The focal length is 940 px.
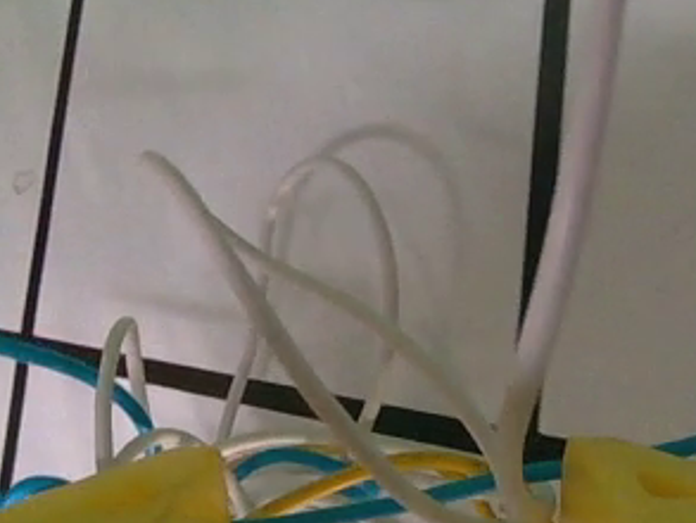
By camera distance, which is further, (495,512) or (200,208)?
(200,208)

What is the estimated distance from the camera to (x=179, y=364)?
0.503 ft

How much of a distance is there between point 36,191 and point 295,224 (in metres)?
0.064

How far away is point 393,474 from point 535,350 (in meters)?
0.022

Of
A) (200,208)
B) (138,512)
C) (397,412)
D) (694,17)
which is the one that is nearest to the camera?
(138,512)

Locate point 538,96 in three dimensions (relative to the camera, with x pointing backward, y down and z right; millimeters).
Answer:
(-120, -22, 25)

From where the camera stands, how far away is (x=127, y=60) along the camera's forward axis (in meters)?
0.167

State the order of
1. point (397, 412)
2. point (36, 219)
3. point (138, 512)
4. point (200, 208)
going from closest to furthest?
point (138, 512), point (397, 412), point (200, 208), point (36, 219)

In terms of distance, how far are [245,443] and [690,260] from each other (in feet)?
0.230

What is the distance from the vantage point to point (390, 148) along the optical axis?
13.3 cm

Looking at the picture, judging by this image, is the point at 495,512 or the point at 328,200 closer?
the point at 495,512

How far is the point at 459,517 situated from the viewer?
113 mm

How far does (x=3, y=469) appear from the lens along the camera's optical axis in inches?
6.96

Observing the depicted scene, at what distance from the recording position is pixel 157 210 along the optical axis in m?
0.159

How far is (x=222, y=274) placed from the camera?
0.146m

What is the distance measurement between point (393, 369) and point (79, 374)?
0.062 meters

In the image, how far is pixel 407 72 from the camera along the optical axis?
132mm

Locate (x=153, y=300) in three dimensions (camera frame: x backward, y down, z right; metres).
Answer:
(-0.158, 0.006, -0.032)

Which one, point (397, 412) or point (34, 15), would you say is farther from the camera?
point (34, 15)

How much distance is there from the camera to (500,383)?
12.1cm

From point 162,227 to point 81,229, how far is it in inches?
0.82

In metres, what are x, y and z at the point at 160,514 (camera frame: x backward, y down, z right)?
(-0.078, 0.020, -0.015)

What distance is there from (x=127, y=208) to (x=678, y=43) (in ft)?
0.316
